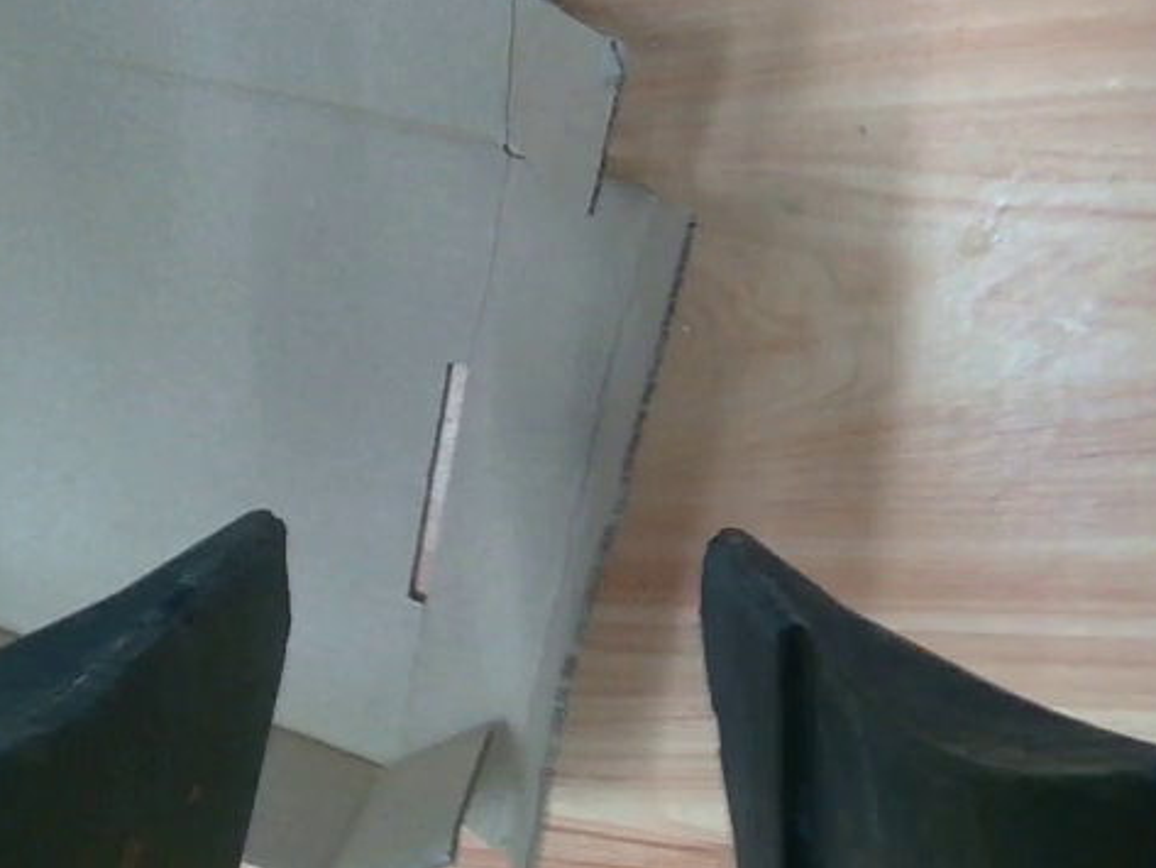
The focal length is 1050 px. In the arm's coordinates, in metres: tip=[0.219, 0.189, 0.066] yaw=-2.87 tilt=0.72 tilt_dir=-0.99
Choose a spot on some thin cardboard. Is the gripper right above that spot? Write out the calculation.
Thin cardboard: pixel (138, 138)
Spot straight below the gripper: (579, 452)
Error right in the image ~ -0.091 m
Error up in the image ~ 0.060 m
Image right, in the arm's axes = (cos(yaw), sin(yaw)) = (cos(-2.87), sin(-2.87)) = (-0.963, -0.268)
Image up, in the arm's axes = (-sin(yaw), cos(yaw)) = (0.268, -0.963)
Move = error right * image right + error up * image up = -0.091 * (-0.963, -0.268) + 0.060 * (0.268, -0.963) = (0.104, -0.033) m
Target = tip + move = (0.219, 0.189) + (0.104, -0.033) = (0.323, 0.156) m
Distance to move = sqrt(0.104**2 + (-0.033)**2) = 0.109 m
Lined up (within 0.02 m)? 0.109 >= 0.02, so no
